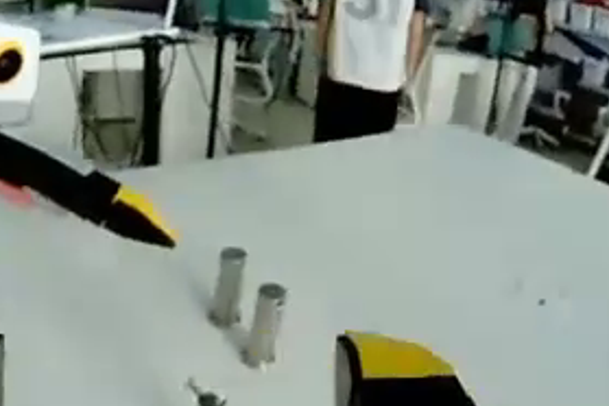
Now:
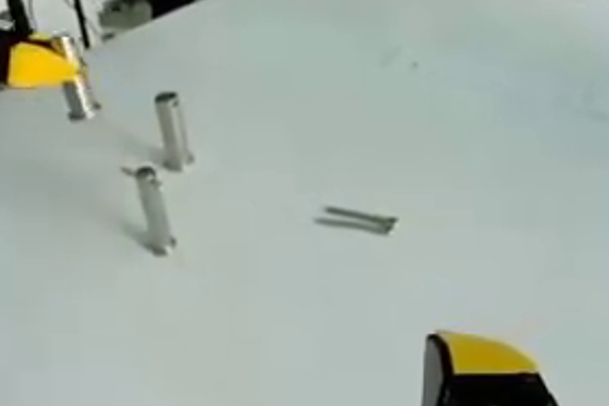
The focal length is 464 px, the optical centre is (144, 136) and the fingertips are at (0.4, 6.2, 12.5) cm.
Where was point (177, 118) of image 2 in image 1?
[276, 317]
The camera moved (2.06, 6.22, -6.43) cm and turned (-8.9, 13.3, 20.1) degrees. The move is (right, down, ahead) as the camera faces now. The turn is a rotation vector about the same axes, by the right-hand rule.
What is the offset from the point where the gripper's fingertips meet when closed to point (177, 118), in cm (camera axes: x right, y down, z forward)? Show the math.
In image 1: (276, 317)
Lens distortion: too large to triangulate
Depth ≈ 36.8 cm
Right of the camera = (x - centre x) · depth / focal length = (177 - 144) · 36.8 / 464 = 2.6 cm
Down from the camera = (y - centre y) · depth / focal length = (118 - 136) · 36.8 / 464 = -1.4 cm
Offset = (right, down, depth) - fingertips = (2.6, -1.4, 36.8) - (0.4, 6.2, 12.5) = (2.2, -7.6, 24.3) cm
If I closed now, would that point be between the fingertips? no
